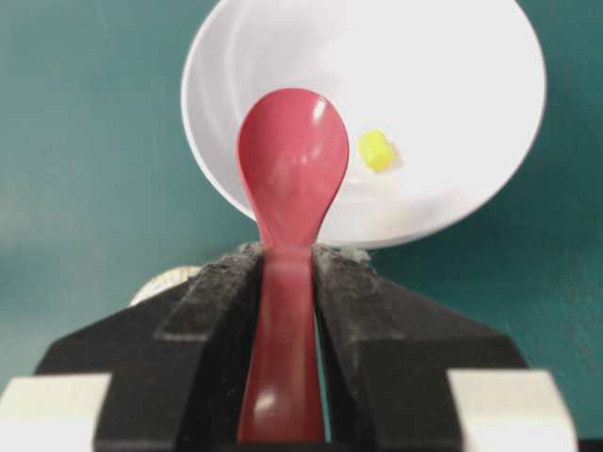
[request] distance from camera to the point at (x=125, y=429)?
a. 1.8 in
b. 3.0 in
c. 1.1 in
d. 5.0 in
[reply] b.
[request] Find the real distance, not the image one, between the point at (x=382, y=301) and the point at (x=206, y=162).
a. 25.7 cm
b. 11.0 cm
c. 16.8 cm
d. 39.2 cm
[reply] c.
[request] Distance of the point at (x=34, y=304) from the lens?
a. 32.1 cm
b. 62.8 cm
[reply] a.
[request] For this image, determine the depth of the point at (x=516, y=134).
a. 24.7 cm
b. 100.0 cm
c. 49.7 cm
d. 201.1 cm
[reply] a.
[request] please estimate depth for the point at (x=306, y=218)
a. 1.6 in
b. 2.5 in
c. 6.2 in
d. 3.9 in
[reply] c.
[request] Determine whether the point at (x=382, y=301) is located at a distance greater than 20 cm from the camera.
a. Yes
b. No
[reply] b.
